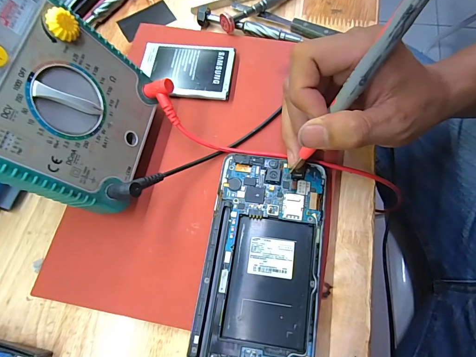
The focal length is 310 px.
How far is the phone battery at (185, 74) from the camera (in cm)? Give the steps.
Endpoints: (139, 67), (232, 74)
Actual size: about 8.0 cm
Size in the image = sqrt((232 - 139)^2 + (74 - 67)^2) = 93 px
Distance from the camera = focal length * actual size / size in the image = 310 * 8.0 / 93 = 26.7 cm
